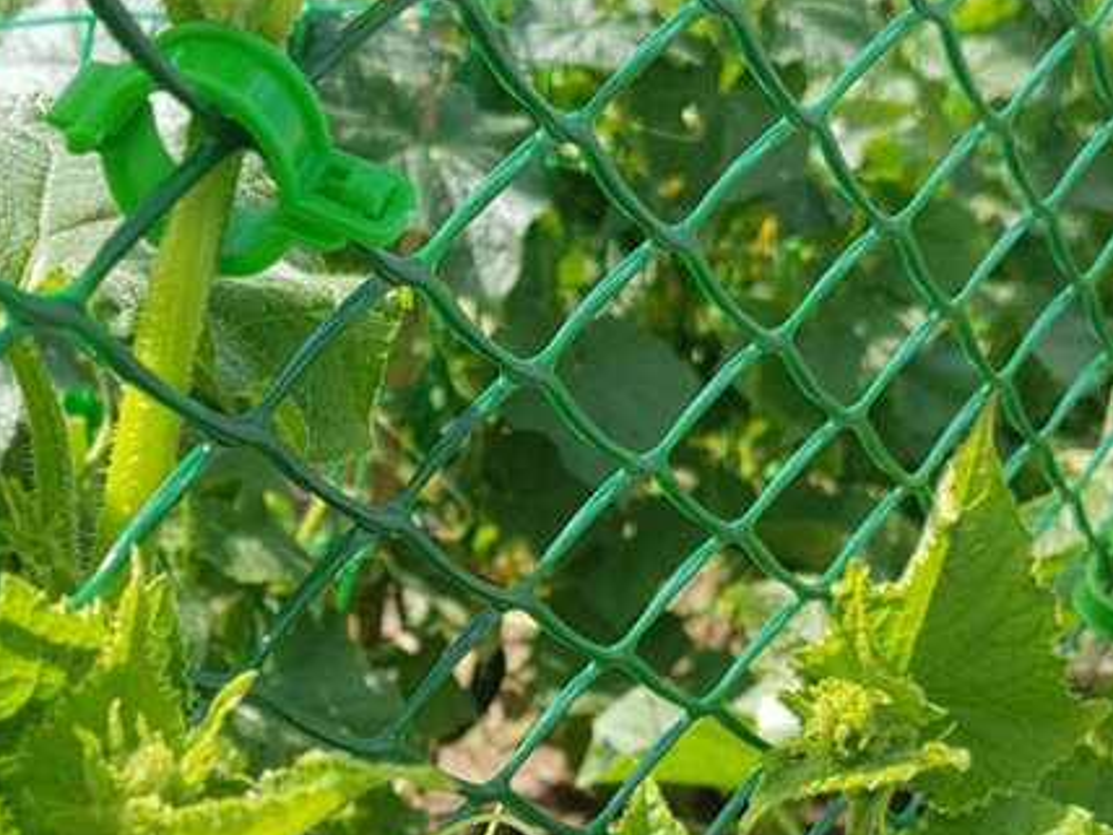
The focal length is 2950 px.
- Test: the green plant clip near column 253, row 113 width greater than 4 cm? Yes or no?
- No
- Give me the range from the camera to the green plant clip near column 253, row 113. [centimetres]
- About 31.5 cm
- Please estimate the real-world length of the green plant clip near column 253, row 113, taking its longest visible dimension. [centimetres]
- About 3.9 cm
